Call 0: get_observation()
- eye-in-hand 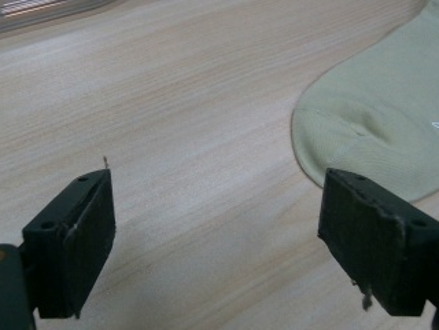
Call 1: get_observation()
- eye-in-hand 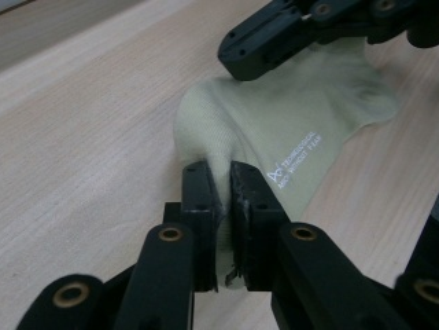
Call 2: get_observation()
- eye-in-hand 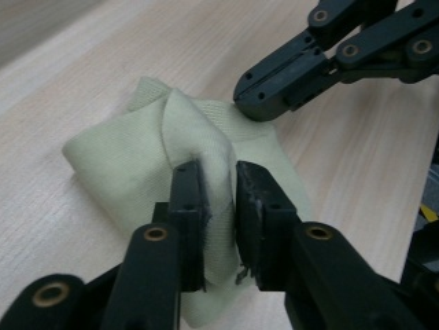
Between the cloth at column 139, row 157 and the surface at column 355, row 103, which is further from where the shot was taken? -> the surface at column 355, row 103
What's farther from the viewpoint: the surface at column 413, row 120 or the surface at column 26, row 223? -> the surface at column 413, row 120
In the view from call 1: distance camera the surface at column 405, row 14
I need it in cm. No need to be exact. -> 13 cm
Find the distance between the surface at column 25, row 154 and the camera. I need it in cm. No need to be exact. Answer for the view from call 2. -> 11 cm
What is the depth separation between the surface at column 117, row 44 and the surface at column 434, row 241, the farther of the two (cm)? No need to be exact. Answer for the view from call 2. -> 27 cm
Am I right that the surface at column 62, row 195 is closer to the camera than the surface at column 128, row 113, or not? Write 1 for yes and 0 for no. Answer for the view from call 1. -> 1
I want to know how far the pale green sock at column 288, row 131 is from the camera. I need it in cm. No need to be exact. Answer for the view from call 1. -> 15 cm
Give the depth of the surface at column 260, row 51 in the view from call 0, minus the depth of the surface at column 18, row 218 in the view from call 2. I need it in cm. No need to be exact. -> 7 cm
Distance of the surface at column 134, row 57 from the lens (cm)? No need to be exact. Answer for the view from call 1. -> 16 cm
